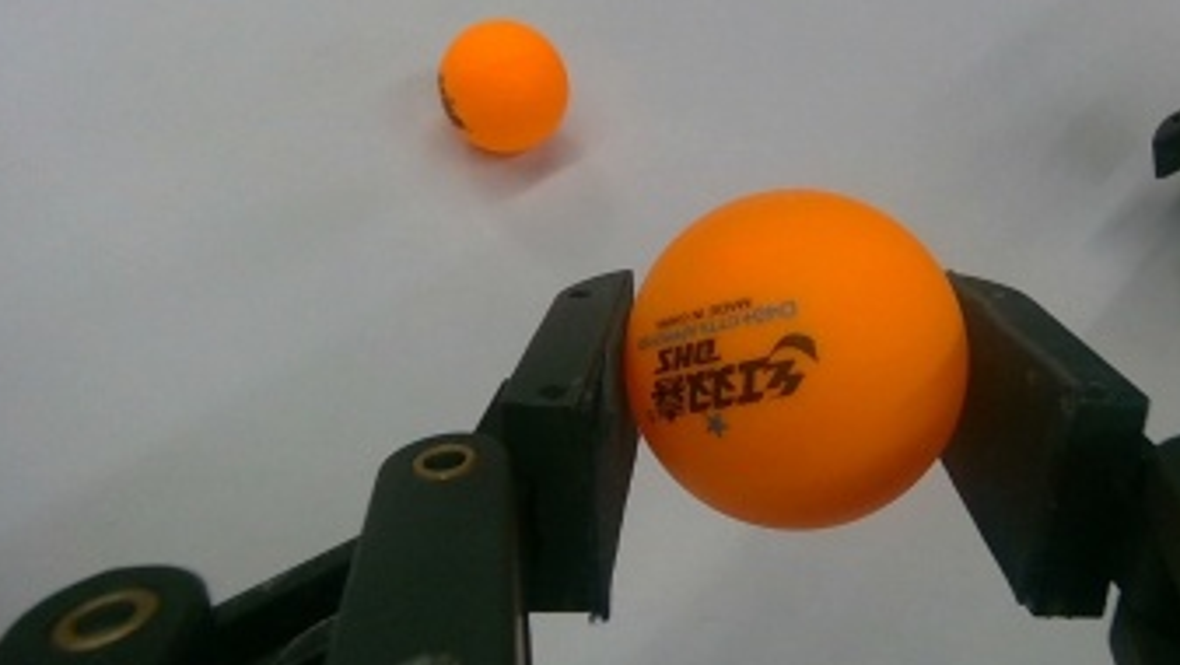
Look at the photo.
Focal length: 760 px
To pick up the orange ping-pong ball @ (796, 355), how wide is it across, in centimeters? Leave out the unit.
4.0

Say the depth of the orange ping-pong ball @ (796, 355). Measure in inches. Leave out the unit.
3.2

